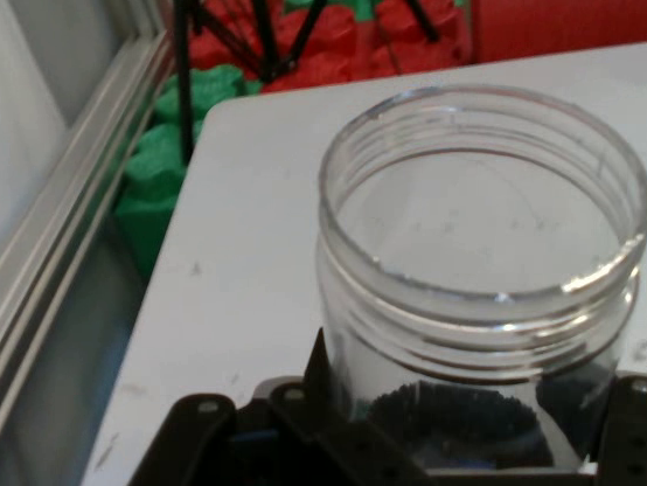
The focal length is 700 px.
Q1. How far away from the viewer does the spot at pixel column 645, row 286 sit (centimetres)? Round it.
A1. 51 cm

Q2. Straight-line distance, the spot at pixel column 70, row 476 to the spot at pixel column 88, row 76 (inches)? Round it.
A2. 21 in

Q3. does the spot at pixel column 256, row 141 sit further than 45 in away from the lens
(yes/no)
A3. no

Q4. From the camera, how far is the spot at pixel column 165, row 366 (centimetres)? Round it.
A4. 53 cm

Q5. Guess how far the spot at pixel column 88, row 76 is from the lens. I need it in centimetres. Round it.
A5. 97 cm

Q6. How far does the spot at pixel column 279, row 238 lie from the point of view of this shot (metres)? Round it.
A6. 0.62 m

